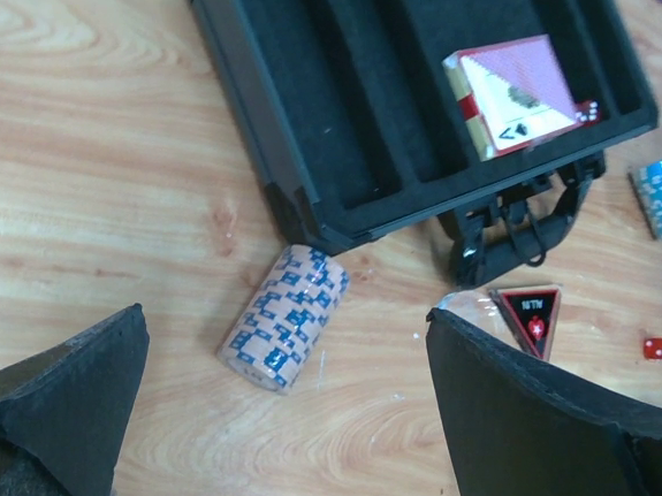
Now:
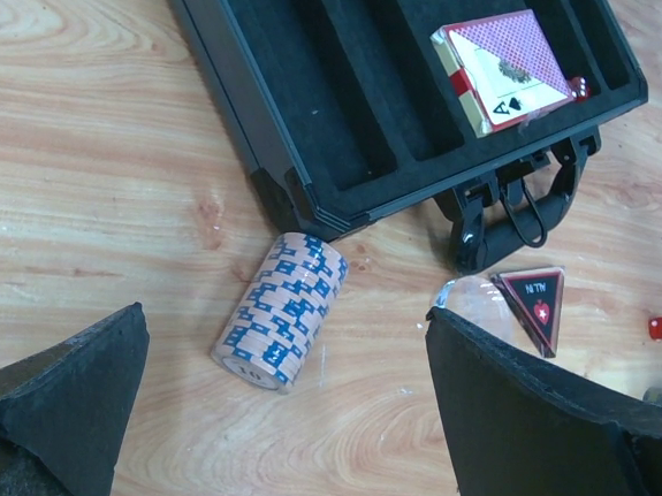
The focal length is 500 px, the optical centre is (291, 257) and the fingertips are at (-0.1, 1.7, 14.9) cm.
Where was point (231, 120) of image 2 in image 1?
[248, 135]
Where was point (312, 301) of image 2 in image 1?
[313, 311]
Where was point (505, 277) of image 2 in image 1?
[503, 293]
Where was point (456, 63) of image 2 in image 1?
[465, 89]
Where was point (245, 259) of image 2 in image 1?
[254, 266]
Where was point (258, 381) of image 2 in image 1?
[259, 382]
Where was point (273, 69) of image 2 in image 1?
[289, 91]
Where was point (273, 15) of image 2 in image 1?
[293, 36]
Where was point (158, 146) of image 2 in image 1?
[179, 157]
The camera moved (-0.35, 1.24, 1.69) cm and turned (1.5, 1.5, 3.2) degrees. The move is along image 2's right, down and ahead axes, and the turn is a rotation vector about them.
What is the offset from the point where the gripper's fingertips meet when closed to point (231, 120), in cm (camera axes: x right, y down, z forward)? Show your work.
In image 1: (248, 135)
Lens distortion: small
With the camera's turn undone = (248, 135) rotated by (-1.5, -1.5, -3.2) degrees = (229, 151)
Shift in y = 151 - 120 = 31 px
Pixels from centre = 151 - 257 = -106 px
Depth = (focal length * move down - pixels from centre * move ahead) / shift = (500 * 1.24 - (-106) * 1.69) / 31 = (620 - (-179.14)) / 31 = 799.14 / 31 = 25.8 cm
Right of the camera = (x - centre x) * depth / focal length = (231 - 291) * 25.8 / 500 = -3.1 cm
Down from the camera = (y - centre y) * depth / focal length = (120 - 257) * 25.8 / 500 = -7.1 cm
From the fingertips = (right, down, depth) - fingertips = (-3.1, -7.1, 25.8) - (-0.1, 1.7, 14.9) = (-3.0, -8.8, 10.9) cm
Would the fingertips close on that exact spot? no
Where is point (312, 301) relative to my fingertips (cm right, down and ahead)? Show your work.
In image 1: (313, 311)
Lens distortion: small
With the camera's turn undone = (313, 311) rotated by (-1.5, -1.5, -3.2) degrees = (303, 323)
Shift in y = 323 - 301 = 22 px
Pixels from centre = 323 - 257 = 66 px
Depth = (focal length * move down - pixels from centre * move ahead) / shift = (500 * 1.24 - 66 * 1.69) / 22 = (620 - 111.54) / 22 = 508.46 / 22 = 23.1 cm
Right of the camera = (x - centre x) * depth / focal length = (312 - 291) * 23.1 / 500 = 1.0 cm
Down from the camera = (y - centre y) * depth / focal length = (301 - 257) * 23.1 / 500 = 2.0 cm
From the fingertips = (right, down, depth) - fingertips = (1.0, 2.0, 23.1) - (-0.1, 1.7, 14.9) = (1.1, 0.3, 8.2) cm
Would the fingertips close on that exact spot? no
